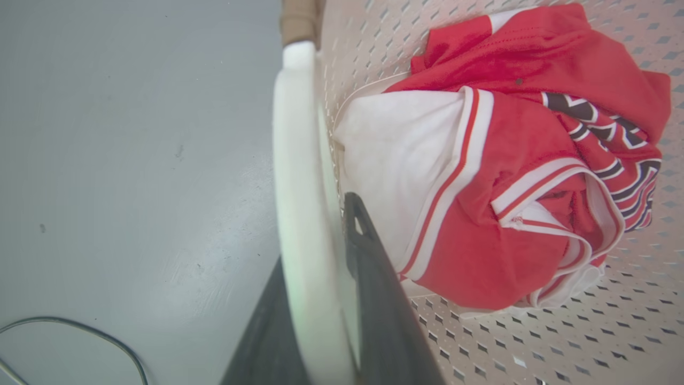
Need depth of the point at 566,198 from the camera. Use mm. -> 205 millimeters
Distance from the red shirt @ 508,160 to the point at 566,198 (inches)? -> 2.9 inches
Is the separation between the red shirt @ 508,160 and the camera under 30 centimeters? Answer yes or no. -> Yes
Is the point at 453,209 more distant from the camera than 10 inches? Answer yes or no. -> No
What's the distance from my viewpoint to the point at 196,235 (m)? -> 0.293 meters
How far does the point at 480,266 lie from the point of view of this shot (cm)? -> 19.3 centimeters
